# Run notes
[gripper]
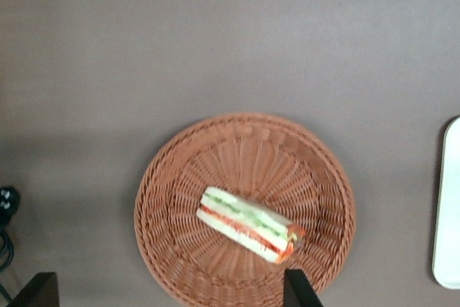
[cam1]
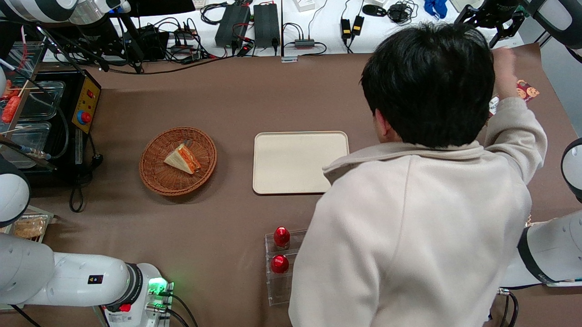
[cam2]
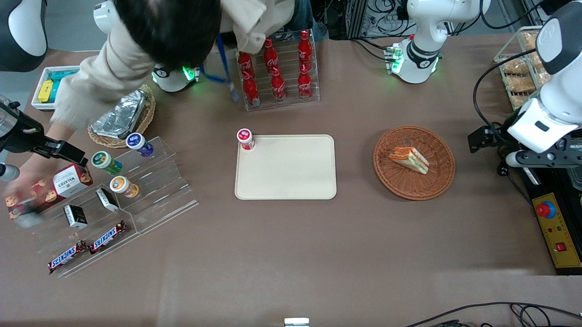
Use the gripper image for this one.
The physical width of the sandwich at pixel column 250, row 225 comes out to 0.053 m.
